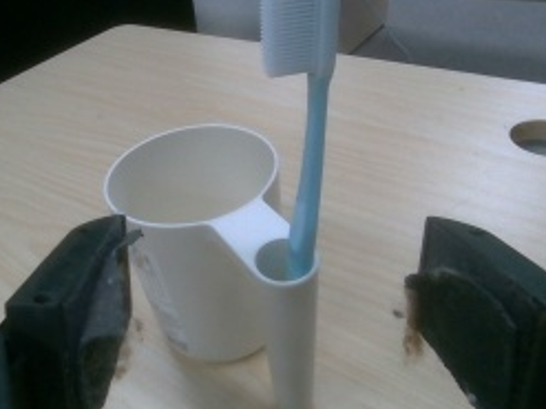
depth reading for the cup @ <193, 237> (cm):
17.8
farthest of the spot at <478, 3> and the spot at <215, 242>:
spot at <478, 3>
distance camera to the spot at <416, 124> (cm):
39.1
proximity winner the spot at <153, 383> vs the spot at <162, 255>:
spot at <162, 255>
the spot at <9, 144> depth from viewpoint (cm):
42.8
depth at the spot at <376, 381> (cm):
22.9
